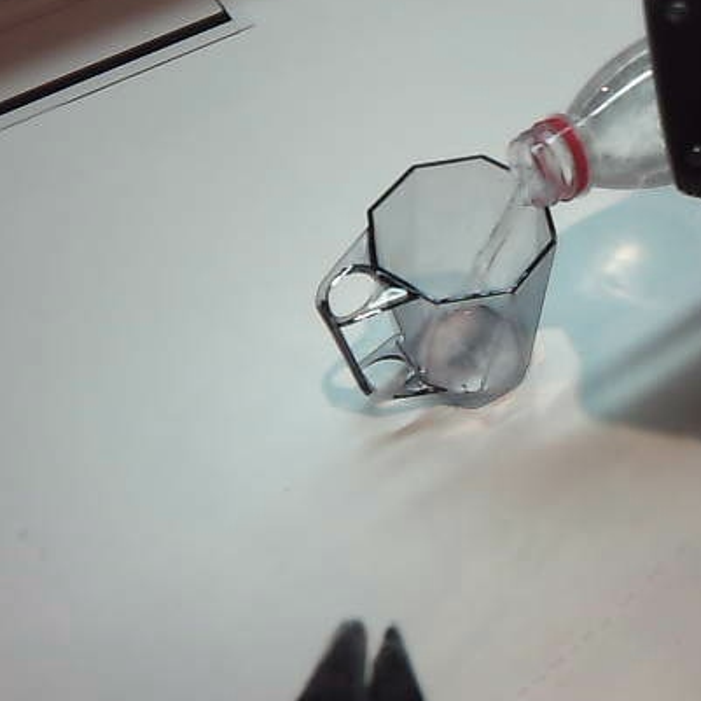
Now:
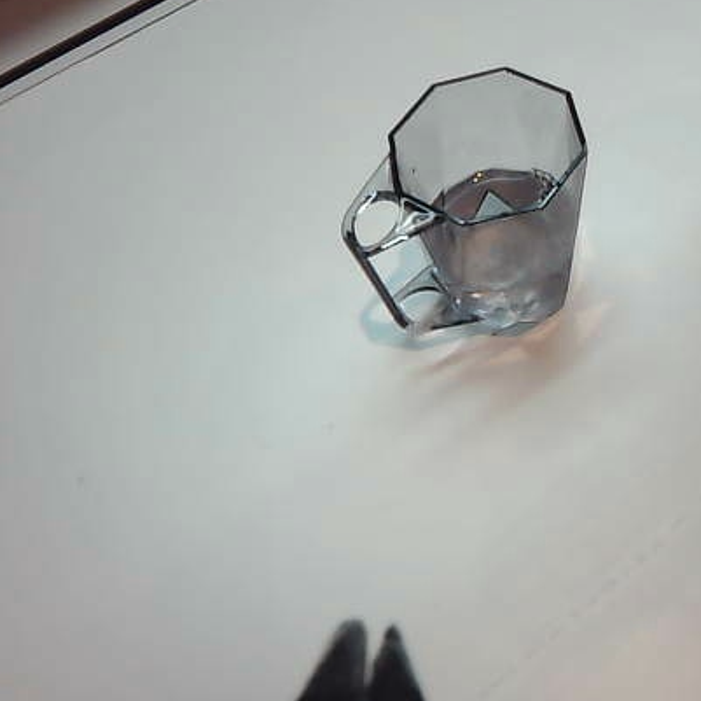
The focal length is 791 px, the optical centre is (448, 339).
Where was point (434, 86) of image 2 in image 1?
[413, 168]
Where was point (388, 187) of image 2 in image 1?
[365, 261]
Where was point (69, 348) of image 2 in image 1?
[21, 391]
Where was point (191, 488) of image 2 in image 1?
[137, 543]
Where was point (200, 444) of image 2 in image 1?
[150, 498]
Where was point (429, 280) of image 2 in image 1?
[394, 348]
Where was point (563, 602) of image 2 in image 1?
[506, 679]
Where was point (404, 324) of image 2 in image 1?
[368, 391]
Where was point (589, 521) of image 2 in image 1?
[536, 599]
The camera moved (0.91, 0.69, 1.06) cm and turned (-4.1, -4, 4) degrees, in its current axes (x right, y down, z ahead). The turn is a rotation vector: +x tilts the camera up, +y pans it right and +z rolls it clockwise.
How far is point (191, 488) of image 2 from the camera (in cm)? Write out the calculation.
Same point in image 1: (137, 543)
Lens distortion: small
Without the rotation = (137, 543) rotated by (4.1, 4, -4) degrees = (216, 498)
Parallax in x = 216 − 191 = 25 px
Pixels from centre = 216 − 448 = -232 px
Depth = (focal length × move right − pixels from centre × move ahead) ÷ parallax = (791 × 0.91 − (-232) × 1.06) ÷ 25 = (719.81 − (-245.92)) ÷ 25 = 965.73 ÷ 25 = 38.6 cm
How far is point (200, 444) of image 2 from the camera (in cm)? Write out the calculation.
Same point in image 1: (150, 498)
Lens distortion: small
Without the rotation = (150, 498) rotated by (4.1, 4, -4) degrees = (224, 455)
Parallax in x = 224 − 200 = 24 px
Pixels from centre = 224 − 448 = -224 px
Depth = (focal length × move right − pixels from centre × move ahead) ÷ parallax = (791 × 0.91 − (-224) × 1.06) ÷ 24 = (719.81 − (-237.44)) ÷ 24 = 957.25 ÷ 24 = 39.9 cm
